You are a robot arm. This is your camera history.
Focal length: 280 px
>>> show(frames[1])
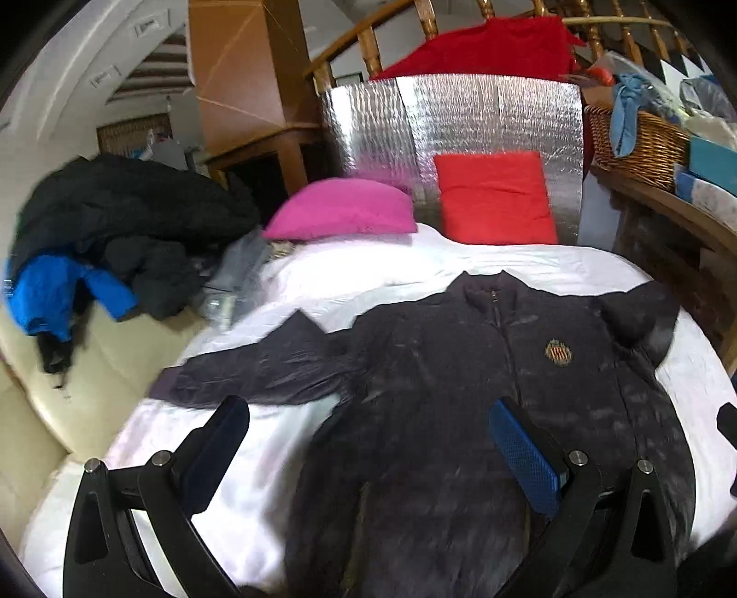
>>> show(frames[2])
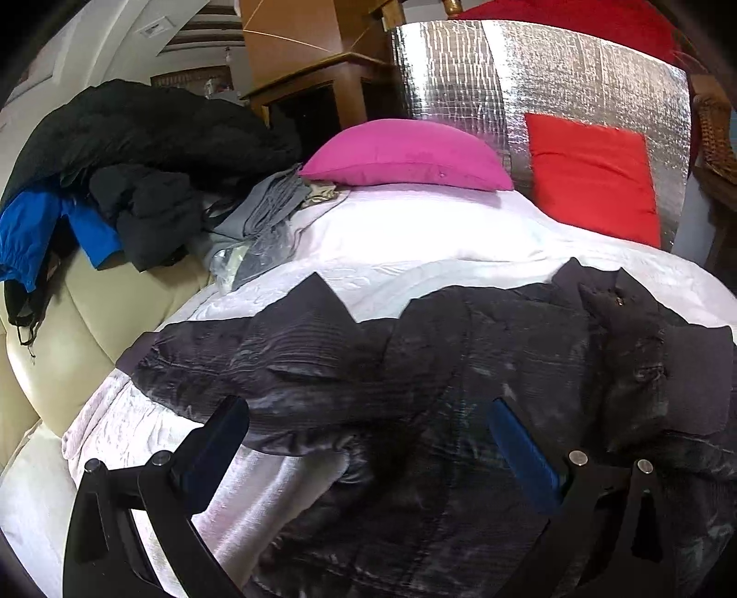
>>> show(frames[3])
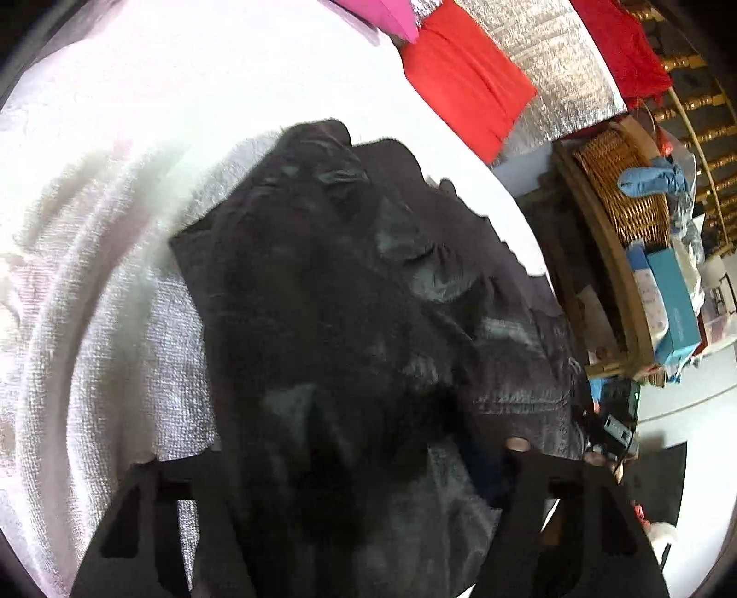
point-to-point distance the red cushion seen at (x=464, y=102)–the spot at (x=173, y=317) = 72.7 cm
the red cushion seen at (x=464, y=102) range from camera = 51.1 cm
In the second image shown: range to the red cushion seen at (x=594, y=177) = 49.5 cm
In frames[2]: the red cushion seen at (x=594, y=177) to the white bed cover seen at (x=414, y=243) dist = 56.0 cm
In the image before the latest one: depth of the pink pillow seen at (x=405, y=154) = 44.4 cm
